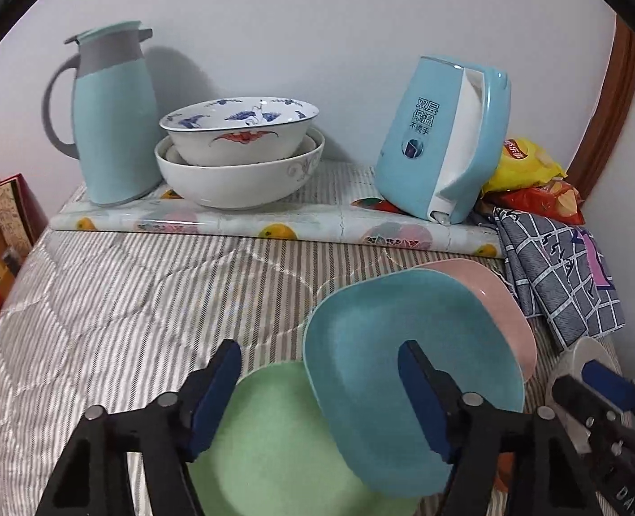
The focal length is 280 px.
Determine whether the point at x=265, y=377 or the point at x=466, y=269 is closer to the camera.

The point at x=265, y=377.

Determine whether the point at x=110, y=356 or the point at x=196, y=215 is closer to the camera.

The point at x=110, y=356.

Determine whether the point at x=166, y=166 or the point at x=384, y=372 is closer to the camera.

The point at x=384, y=372.

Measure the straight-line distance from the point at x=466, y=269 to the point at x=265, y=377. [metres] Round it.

0.22 m.

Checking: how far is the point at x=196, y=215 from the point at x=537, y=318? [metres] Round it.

0.41 m.

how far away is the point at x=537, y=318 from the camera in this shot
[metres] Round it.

0.25 m.

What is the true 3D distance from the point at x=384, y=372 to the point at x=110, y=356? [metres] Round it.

0.22 m.

